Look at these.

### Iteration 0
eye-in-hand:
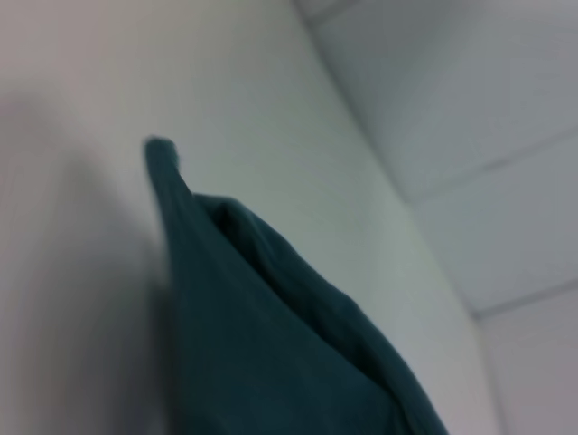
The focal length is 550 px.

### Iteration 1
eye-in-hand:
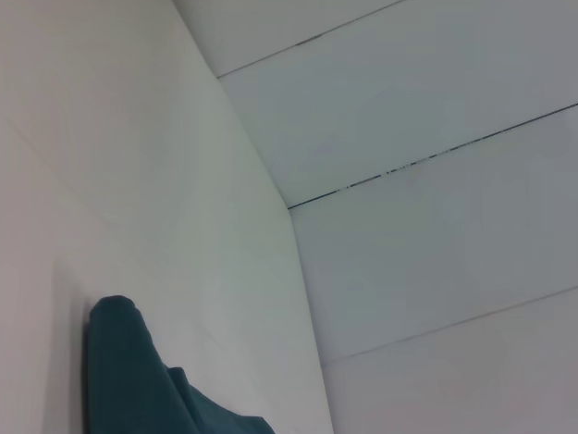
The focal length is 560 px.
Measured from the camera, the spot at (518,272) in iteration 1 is 37.0 inches away.
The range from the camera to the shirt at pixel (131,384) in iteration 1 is 12.1 inches.
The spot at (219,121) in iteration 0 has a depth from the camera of 17.9 inches.
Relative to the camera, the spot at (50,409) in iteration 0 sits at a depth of 8.6 inches.
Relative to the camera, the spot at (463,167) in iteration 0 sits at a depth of 37.9 inches.
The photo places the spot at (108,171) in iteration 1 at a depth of 17.1 inches.
